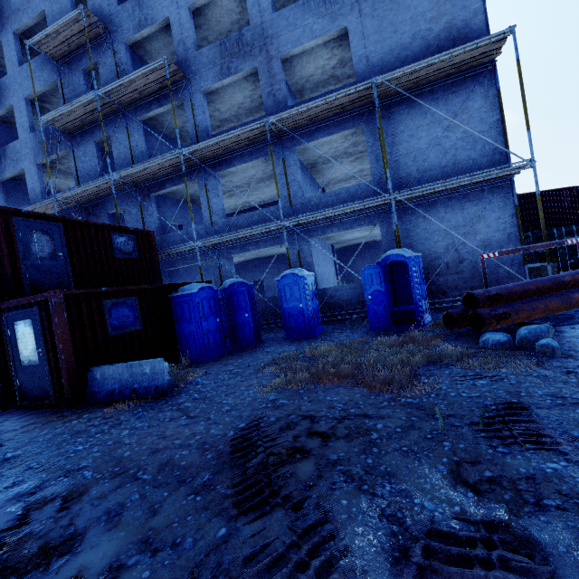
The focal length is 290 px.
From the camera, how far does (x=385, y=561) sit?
1.99 metres

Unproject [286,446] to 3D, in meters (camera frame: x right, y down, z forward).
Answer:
(-0.04, 1.87, 3.45)

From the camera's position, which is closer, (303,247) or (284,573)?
(284,573)

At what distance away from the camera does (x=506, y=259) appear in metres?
10.4

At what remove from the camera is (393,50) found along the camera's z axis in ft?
36.4

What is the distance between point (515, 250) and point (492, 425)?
6635 mm

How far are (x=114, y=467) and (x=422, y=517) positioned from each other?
11.6ft

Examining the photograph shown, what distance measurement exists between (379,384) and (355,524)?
105 inches

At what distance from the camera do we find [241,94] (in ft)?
50.1

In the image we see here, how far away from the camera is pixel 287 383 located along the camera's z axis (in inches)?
220

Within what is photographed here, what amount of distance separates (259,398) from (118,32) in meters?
20.0

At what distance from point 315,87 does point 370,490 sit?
18265 millimetres

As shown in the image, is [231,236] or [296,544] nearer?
[296,544]

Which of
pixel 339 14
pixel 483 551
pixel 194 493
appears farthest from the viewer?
pixel 339 14

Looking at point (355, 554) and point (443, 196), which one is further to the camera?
point (443, 196)

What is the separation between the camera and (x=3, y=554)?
261 cm

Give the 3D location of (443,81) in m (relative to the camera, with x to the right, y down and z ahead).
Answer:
(5.68, -7.64, 10.66)

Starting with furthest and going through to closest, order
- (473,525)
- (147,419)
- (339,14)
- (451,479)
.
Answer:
1. (339,14)
2. (147,419)
3. (451,479)
4. (473,525)

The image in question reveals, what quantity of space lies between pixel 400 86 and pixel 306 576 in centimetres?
1319

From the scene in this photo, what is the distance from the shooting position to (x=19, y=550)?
263 centimetres

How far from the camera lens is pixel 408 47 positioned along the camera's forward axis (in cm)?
1095

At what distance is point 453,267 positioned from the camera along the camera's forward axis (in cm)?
1095

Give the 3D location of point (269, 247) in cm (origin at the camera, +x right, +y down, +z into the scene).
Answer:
(-93, -192, 1322)
